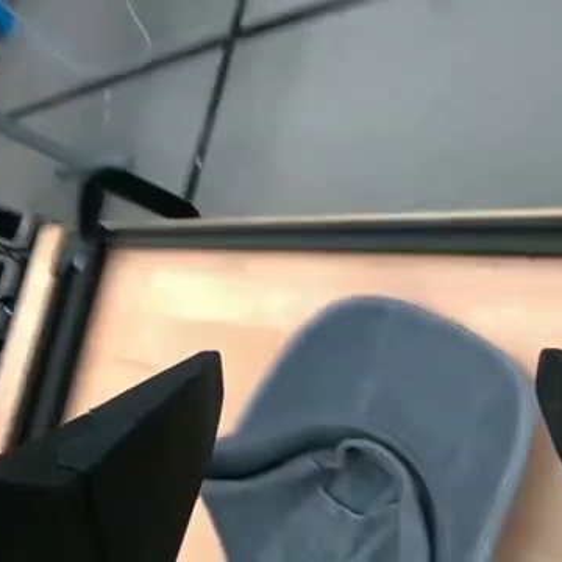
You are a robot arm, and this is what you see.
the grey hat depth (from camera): 11.9 inches.
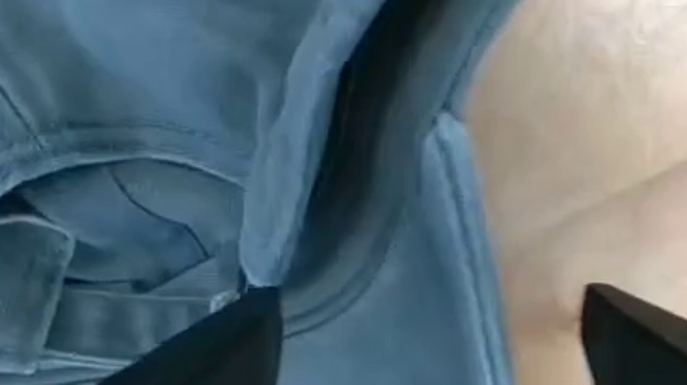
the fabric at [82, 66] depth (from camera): 4.5 inches.
